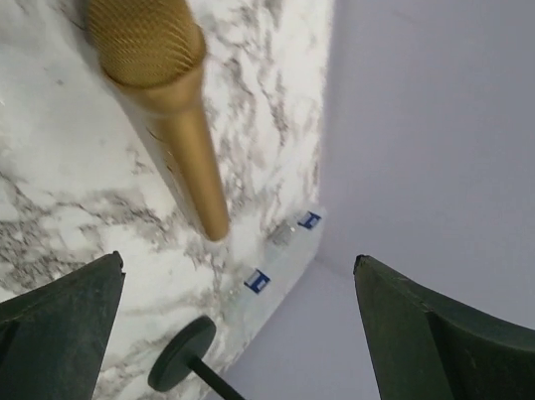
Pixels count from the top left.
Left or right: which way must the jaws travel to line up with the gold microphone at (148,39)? Left.
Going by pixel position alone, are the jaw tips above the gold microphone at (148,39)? No.
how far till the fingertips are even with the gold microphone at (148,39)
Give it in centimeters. 6.9 cm.
